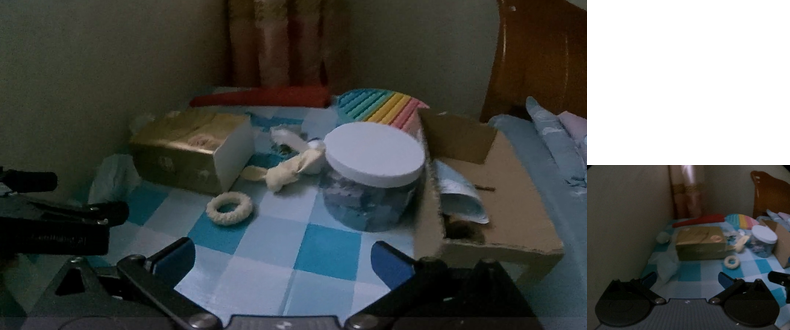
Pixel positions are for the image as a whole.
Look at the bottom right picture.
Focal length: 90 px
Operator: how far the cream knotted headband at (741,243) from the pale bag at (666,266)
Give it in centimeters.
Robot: About 23.4 cm
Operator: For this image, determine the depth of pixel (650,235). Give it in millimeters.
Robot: About 312 mm
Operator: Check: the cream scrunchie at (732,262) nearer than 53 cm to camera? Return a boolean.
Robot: True
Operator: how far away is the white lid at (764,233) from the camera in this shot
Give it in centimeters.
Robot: About 22.0 cm
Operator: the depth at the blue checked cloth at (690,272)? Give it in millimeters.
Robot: About 236 mm
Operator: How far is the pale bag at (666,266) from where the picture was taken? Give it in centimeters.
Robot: About 22.5 cm
